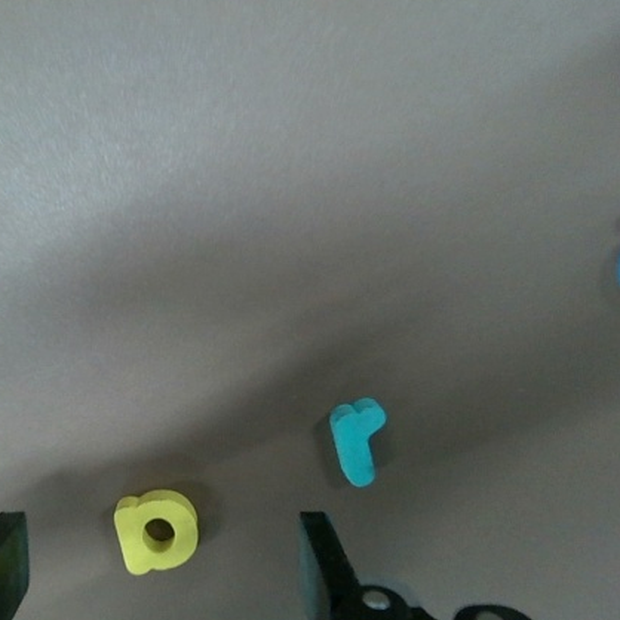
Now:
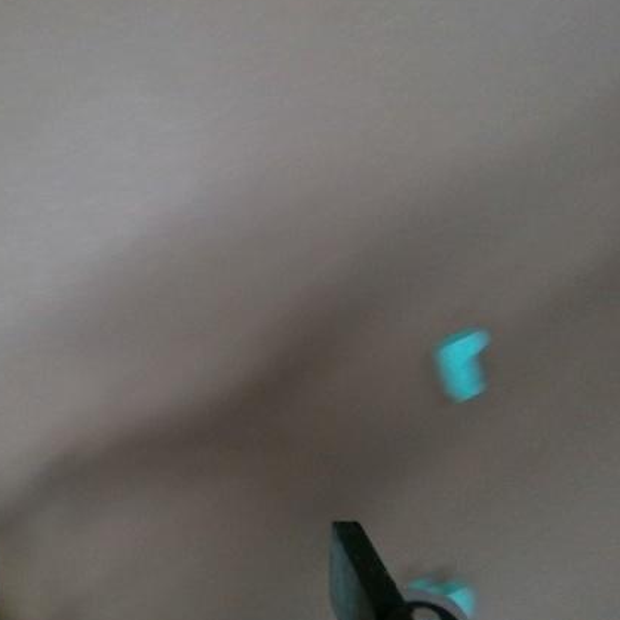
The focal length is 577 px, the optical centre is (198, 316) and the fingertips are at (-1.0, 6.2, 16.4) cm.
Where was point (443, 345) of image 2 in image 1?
[339, 415]
